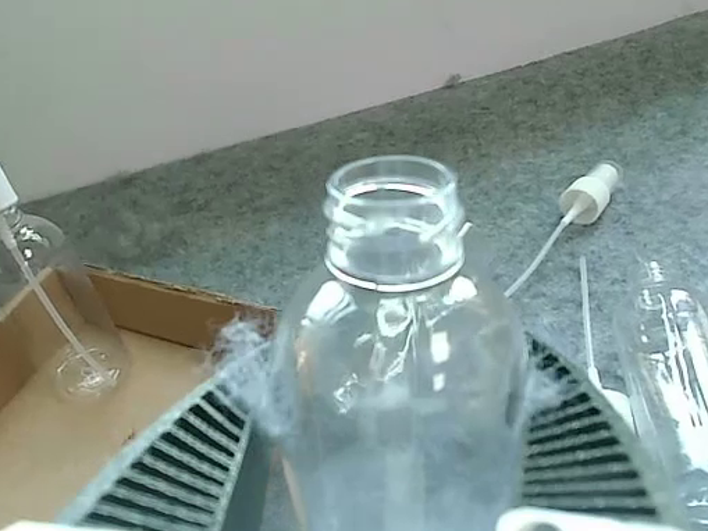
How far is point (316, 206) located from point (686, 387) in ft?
0.74

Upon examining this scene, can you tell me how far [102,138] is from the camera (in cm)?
44.1

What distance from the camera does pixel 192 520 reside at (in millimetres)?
89

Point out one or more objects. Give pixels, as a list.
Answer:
- bottle (394, 388)

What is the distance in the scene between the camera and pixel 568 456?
98 mm

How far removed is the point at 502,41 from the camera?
0.49m

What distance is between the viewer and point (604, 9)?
0.50 metres

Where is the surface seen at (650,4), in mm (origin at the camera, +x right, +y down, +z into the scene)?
(234, -207, 510)

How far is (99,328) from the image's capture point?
295 millimetres

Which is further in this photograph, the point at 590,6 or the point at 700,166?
the point at 590,6

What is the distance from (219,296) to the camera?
291 mm

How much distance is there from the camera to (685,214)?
14.04 inches

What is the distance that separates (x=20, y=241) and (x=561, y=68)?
403mm

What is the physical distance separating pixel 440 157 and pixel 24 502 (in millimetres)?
310

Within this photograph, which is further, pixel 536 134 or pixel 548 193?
pixel 536 134

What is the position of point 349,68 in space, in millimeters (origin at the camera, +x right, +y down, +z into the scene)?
(-3, -146, 466)

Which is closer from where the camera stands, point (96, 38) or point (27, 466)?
point (27, 466)

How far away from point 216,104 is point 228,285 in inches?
6.40
